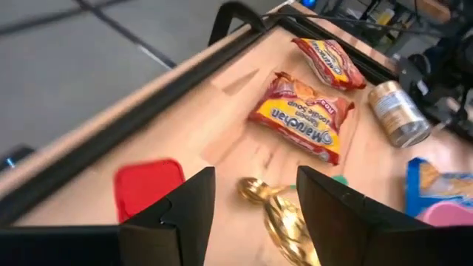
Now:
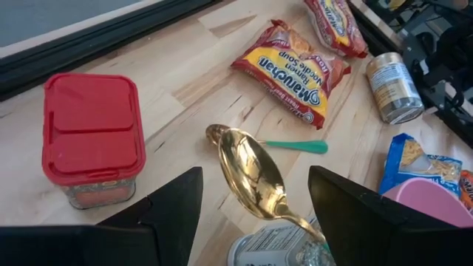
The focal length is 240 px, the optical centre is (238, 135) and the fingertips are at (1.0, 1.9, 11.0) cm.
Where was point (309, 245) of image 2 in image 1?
out of view
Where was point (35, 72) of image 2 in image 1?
[86, 159]
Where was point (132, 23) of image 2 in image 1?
[157, 100]
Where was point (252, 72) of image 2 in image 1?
[266, 123]
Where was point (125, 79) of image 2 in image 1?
[171, 161]
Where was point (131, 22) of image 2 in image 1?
[156, 100]
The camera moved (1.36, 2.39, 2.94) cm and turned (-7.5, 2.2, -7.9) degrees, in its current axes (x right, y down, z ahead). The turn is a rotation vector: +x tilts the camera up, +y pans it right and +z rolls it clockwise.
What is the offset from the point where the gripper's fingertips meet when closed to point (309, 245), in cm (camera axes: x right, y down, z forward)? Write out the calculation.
Same point in image 1: out of view, so can't triangulate
Estimated depth ≈ 13.1 cm
Right of the camera = (x − centre x) × depth / focal length = (309 − 238) × 13.1 / 240 = 3.9 cm
Down from the camera = (y − centre y) × depth / focal length = (245 − 135) × 13.1 / 240 = 6.0 cm
From the fingertips = (right, down, depth) − fingertips = (3.9, 6.0, 13.1) − (1.0, 1.9, 11.0) = (2.9, 4.1, 2.1) cm
Between the fingers? no
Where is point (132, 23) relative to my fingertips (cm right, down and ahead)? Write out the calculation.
Same point in image 1: (157, 100)
Lens distortion: small
Corrected for the turn = (157, 100) rotated by (7.5, -2.2, 7.9) degrees = (152, 54)
Shift in y = 54 − 23 = 31 px
Pixels from centre = 54 − 135 = -81 px
Depth = (focal length × move down − pixels from centre × move ahead) / shift = (240 × 2.39 − (-81) × 2.94) / 31 = (573.6 − (-238.14)) / 31 = 811.74 / 31 = 26.2 cm
Right of the camera ≈ -11.6 cm
Down from the camera ≈ -12.4 cm
From the fingertips = (right, down, depth) − fingertips = (-11.6, -12.4, 26.2) − (1.0, 1.9, 11.0) = (-12.6, -14.3, 15.2) cm
Between the fingers? no
